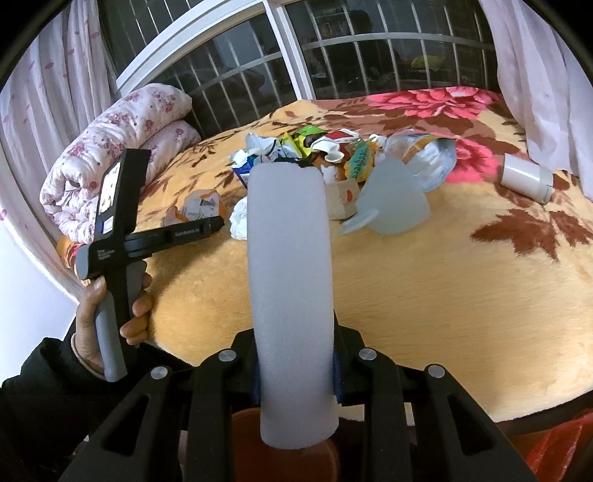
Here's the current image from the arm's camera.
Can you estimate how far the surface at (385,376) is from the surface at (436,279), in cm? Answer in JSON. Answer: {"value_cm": 9.3}
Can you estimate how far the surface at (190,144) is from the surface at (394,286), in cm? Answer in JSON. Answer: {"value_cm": 85.3}
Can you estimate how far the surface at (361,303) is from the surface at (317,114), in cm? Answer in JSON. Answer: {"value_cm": 56.1}
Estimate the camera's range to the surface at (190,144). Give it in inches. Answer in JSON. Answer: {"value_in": 27.7}
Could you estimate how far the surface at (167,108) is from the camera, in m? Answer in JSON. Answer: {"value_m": 0.562}
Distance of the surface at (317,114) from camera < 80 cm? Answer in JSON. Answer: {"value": true}
